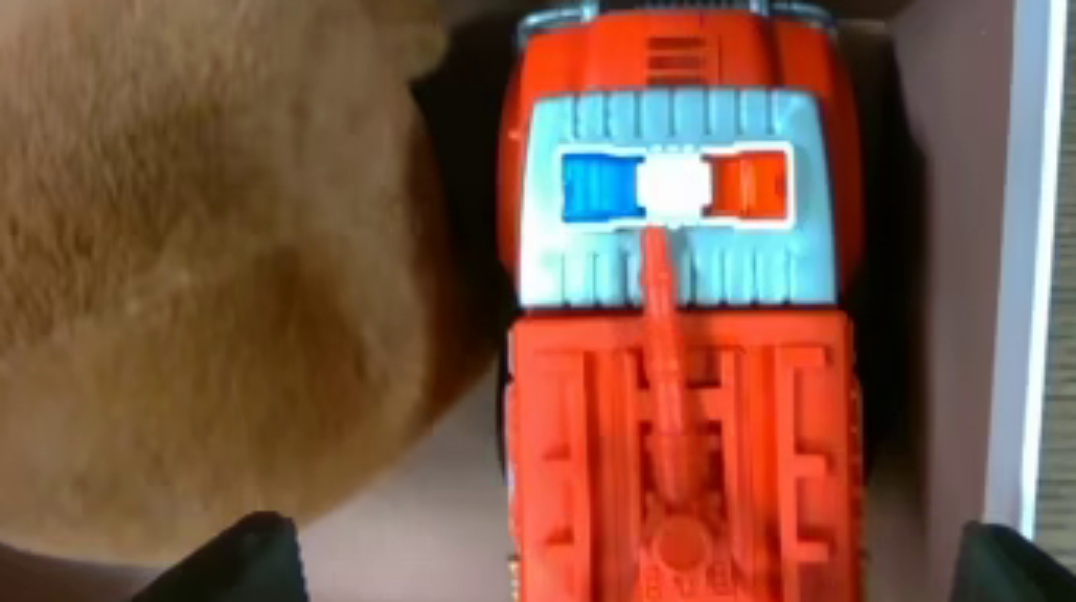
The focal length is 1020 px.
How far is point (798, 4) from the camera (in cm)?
15.5
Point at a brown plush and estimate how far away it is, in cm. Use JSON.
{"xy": [155, 343], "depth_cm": 12.4}
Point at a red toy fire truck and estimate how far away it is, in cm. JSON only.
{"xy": [679, 120], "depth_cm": 13.4}
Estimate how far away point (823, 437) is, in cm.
13.0
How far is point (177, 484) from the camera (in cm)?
12.7
